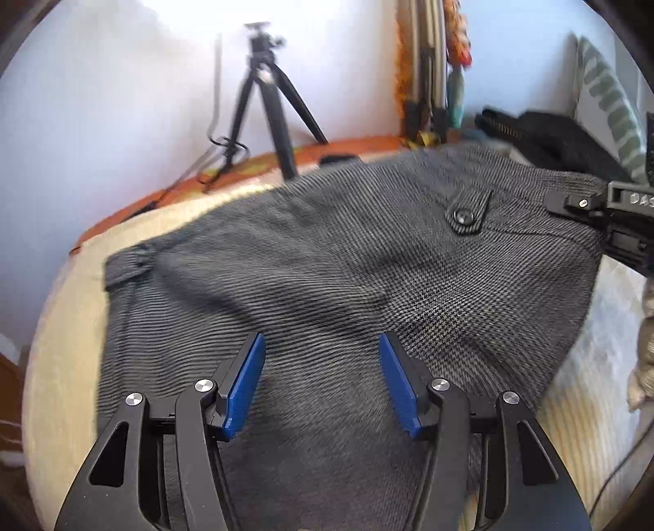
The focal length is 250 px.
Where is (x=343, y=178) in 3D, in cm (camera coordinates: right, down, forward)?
(1.6, -7.4, 18.6)

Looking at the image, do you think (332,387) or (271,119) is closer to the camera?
(332,387)

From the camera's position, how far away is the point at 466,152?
0.204 meters

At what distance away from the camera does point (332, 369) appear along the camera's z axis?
0.368 ft

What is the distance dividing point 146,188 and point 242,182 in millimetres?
202

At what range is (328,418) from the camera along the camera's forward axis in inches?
3.84

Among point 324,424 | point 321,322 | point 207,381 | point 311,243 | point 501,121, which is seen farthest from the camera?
point 501,121

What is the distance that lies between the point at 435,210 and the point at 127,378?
0.255 metres

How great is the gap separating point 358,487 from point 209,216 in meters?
0.205

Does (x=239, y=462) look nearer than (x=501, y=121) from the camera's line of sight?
Yes

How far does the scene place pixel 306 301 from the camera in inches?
5.50

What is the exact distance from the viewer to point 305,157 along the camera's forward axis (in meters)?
0.324

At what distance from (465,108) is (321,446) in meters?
0.524

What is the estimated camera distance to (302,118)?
0.305 meters

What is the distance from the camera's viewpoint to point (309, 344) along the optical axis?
4.78 inches

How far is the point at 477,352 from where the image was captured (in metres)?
0.105

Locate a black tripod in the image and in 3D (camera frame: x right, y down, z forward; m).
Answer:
[270, 102], at (-0.055, -0.176, 0.212)

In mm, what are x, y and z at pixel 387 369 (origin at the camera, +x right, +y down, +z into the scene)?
(27, 41, 99)
